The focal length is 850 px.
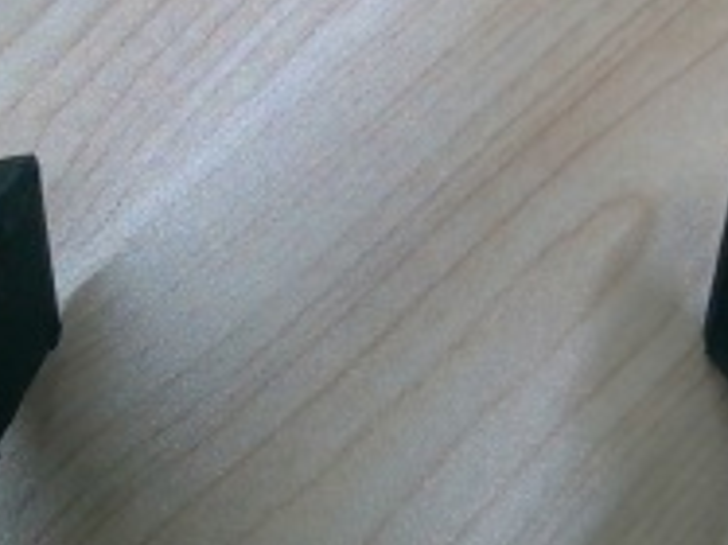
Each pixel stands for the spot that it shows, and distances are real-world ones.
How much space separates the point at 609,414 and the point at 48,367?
0.069m

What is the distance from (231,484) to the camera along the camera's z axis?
99 mm

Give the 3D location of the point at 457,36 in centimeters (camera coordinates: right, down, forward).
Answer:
(1.4, -3.5, 12.3)

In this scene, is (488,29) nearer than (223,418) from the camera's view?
No

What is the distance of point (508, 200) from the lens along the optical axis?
0.374 feet

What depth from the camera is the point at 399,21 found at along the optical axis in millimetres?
123

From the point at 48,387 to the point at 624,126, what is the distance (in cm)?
8.4

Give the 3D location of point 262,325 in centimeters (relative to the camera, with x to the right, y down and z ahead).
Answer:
(-1.3, 0.7, 10.6)

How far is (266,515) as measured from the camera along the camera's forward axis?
9.8 centimetres

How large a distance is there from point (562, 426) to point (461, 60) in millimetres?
53

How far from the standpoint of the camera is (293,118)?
11.7cm

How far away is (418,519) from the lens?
3.90 inches

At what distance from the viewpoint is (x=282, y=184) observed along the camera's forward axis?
11.3 centimetres

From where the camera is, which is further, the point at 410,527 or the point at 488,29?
the point at 488,29

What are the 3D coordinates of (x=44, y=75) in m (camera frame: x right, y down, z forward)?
(-0.046, -0.028, 0.117)

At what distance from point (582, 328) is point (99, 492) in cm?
6.2

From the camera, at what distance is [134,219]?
4.33 inches

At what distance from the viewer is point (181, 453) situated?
100mm

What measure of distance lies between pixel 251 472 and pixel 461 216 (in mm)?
43

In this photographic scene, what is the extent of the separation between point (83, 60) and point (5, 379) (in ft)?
0.185
